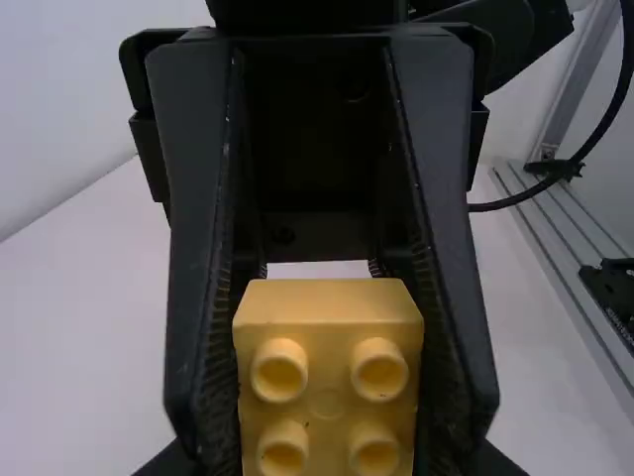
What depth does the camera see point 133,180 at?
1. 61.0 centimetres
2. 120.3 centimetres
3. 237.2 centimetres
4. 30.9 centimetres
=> 1
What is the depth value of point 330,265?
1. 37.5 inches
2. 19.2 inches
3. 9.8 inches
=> 2
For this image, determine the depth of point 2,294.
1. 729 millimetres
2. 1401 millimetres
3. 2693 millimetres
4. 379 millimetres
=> 4
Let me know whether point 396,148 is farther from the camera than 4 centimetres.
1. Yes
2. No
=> 1
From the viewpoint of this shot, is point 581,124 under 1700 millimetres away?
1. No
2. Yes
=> 2
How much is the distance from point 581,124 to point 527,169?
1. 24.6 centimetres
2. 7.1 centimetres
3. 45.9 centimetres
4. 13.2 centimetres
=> 4
